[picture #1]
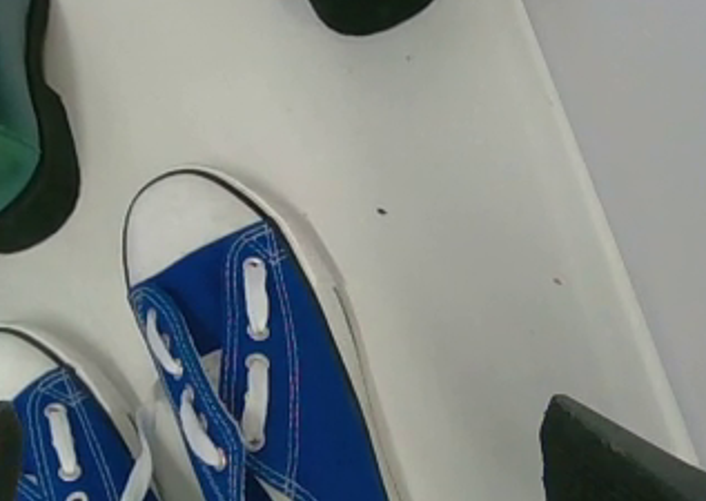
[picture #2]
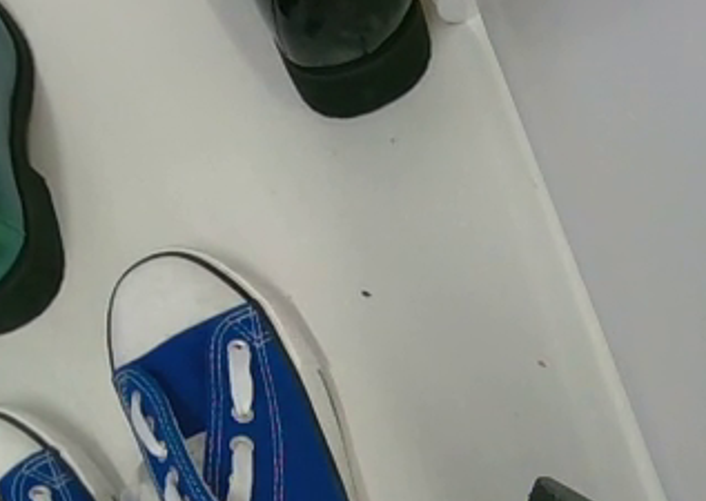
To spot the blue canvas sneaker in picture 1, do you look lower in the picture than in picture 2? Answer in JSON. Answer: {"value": "no"}
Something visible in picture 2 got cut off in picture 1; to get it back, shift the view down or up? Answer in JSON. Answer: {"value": "up"}
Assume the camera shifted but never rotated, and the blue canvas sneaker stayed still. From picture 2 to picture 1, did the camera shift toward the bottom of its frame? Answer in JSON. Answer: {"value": "yes"}
